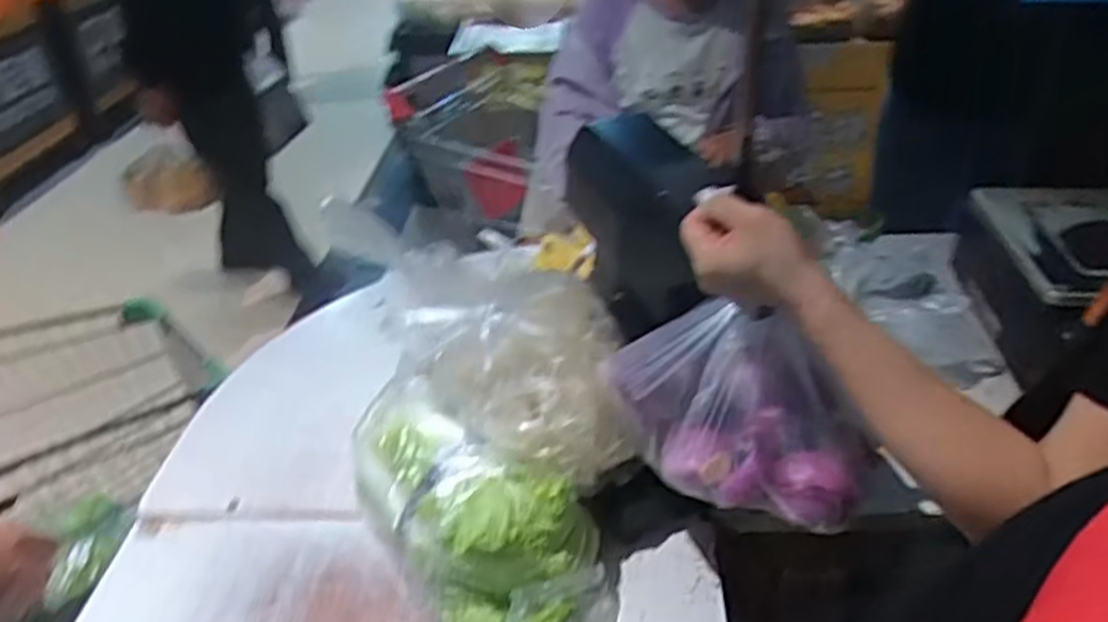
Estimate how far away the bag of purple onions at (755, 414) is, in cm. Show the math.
Edges: (695, 306), (832, 532)
True size: about 22.5 cm
Apparent size = sqrt((832 - 695)^2 + (532 - 306)^2) = 264 px
Focal length: about 830 px
Distance = focal length * true size / apparent size = 830 * 22.5 / 264 = 70.7 cm
